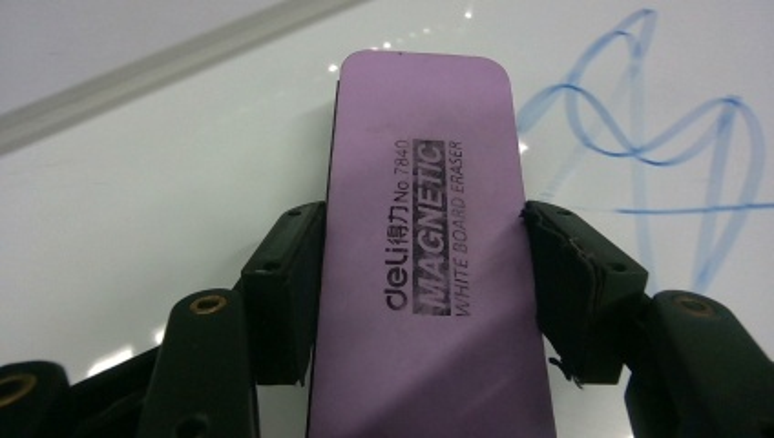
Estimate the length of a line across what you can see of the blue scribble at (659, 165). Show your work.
True size ~ 8.1 cm
Endpoints: (568, 74), (734, 240)
Apparent size = sqrt((734 - 568)**2 + (240 - 74)**2) = 235 px
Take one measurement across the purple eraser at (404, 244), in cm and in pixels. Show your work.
True size ~ 4.4 cm
Endpoints: (325, 244), (526, 244)
Apparent size = 526 - 325 = 201 px
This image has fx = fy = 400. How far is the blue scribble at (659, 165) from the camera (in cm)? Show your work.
Depth = focal length * true size / apparent size = 400 * 8.1 / 235 = 13.8 cm
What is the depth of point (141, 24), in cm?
17.6
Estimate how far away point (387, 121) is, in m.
0.098
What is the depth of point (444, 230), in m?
0.088
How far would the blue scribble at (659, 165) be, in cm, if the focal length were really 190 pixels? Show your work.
Depth = focal length * true size / apparent size = 190 * 8.1 / 235 = 6.5 cm
